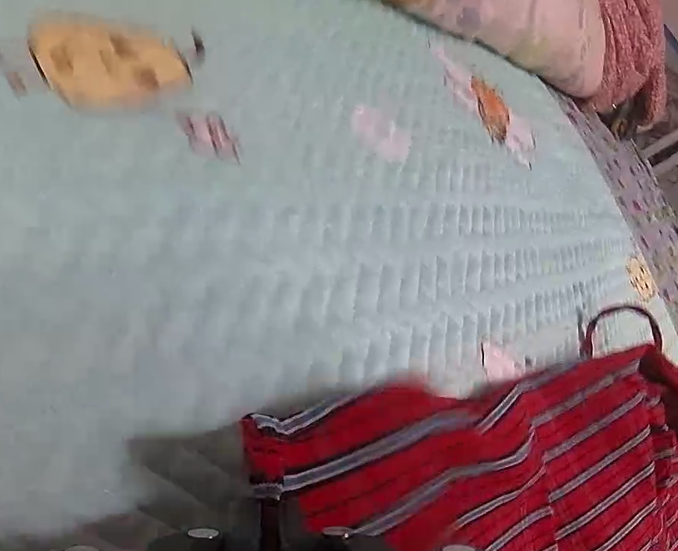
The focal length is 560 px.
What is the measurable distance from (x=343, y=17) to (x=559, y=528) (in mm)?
457

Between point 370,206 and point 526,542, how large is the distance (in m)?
0.229

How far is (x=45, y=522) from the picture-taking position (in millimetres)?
153

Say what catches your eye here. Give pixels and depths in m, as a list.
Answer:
- red plaid garment (502, 466): 0.294 m

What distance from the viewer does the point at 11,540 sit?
142 millimetres

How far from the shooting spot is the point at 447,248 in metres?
0.408

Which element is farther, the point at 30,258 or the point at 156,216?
the point at 156,216

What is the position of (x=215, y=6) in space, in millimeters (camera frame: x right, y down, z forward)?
(-81, -198, 364)

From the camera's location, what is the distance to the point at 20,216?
7.83 inches

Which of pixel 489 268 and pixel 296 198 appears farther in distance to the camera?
pixel 489 268

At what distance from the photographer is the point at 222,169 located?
11.29 inches

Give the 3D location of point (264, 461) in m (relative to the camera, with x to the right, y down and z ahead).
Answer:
(-0.028, 0.071, 0.205)

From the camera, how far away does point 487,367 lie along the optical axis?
0.376 metres

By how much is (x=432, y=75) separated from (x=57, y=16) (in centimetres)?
39.1

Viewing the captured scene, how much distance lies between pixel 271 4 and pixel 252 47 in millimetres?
82

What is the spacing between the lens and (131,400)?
0.196m

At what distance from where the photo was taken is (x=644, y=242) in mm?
971

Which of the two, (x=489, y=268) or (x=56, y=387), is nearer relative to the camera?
(x=56, y=387)
